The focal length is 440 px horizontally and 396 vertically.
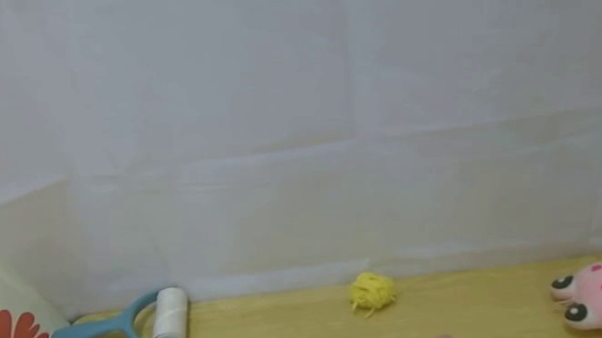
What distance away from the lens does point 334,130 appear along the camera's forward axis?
1.802ft

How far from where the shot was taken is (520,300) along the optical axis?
60.8cm

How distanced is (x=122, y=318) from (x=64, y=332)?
9.0 cm

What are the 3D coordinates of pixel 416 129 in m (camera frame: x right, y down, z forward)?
(0.143, -0.051, 0.559)

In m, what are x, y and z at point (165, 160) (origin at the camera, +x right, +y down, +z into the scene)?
(-0.171, -0.011, 0.565)

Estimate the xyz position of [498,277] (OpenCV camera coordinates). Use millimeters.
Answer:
(300, 182, 650)

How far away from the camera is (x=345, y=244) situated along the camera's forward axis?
637 millimetres

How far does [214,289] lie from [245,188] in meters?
0.216

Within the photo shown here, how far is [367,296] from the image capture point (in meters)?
0.614

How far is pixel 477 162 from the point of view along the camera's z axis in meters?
0.586

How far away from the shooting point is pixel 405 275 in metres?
0.672

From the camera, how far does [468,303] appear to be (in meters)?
0.614

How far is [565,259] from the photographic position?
0.666m

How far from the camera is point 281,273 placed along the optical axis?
66.6cm
